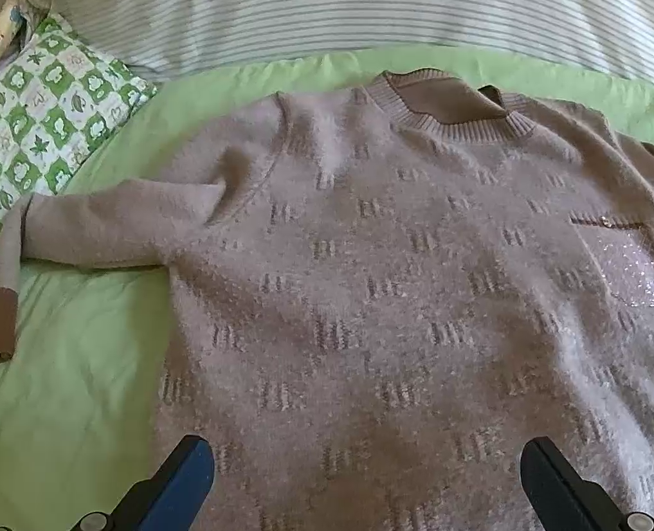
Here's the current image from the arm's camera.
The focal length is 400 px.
the spot at pixel 186,108 minus the spot at pixel 148,308 depth ... 15.9 centimeters.
spatial distance the spot at pixel 466,223 to the spot at pixel 168,499 ... 27.2 centimeters.
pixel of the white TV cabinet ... Not in this picture.
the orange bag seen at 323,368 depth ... Can't see any orange bag.
sweater (x, y) ... 439,346
